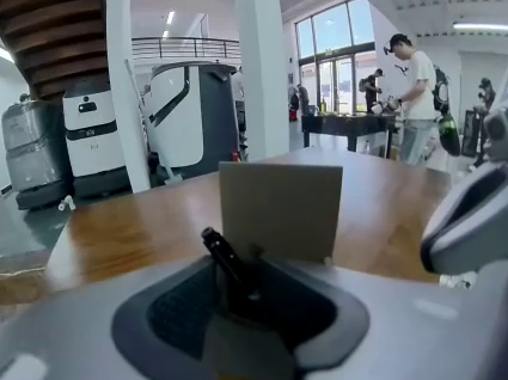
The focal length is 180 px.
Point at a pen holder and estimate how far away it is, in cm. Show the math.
Pixel: (280, 210)
Opposite edges: (221, 210), (338, 213)
Apparent size = √((338 - 221)² + (213 - 210)²) = 117 px
Physical size ≈ 8.1 cm
Depth = focal length × physical size / apparent size = 180 × 8.1 / 117 = 12.5 cm
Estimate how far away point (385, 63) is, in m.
3.910
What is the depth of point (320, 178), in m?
0.103
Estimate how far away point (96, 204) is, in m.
0.431
